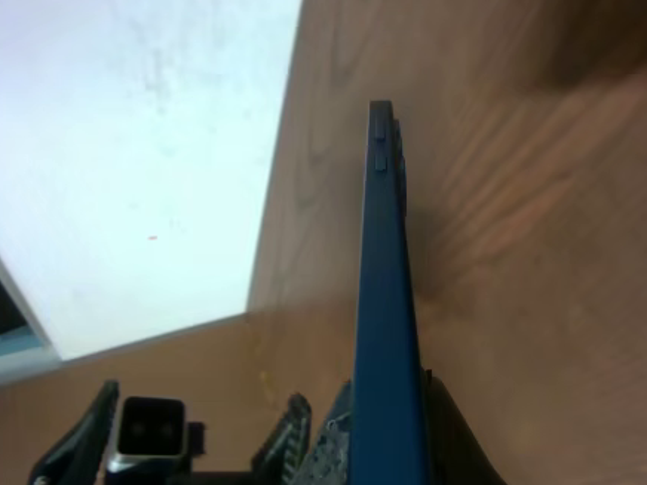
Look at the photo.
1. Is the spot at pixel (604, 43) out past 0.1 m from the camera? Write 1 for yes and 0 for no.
1
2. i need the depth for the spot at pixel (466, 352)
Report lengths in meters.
0.351 m
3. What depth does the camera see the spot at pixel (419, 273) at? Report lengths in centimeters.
39.2 cm
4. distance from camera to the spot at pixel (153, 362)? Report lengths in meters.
0.994 m
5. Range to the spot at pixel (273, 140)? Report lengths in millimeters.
639 mm
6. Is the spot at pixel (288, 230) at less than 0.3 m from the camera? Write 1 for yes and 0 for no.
0
